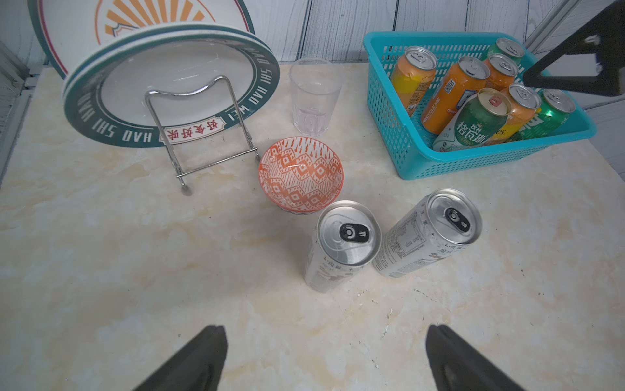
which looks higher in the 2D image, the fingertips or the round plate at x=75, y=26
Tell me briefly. The round plate at x=75, y=26 is higher in the 2D image.
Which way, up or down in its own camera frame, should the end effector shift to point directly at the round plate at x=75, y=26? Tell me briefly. Up, in its own frame.
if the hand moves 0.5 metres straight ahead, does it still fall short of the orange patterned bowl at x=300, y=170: No
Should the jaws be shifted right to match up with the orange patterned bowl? No
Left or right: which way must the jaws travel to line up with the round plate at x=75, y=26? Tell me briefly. Left for the round plate at x=75, y=26.
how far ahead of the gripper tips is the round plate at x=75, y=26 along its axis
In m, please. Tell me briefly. About 0.183 metres.
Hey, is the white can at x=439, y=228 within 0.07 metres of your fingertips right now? No
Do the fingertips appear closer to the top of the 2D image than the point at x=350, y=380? Yes.
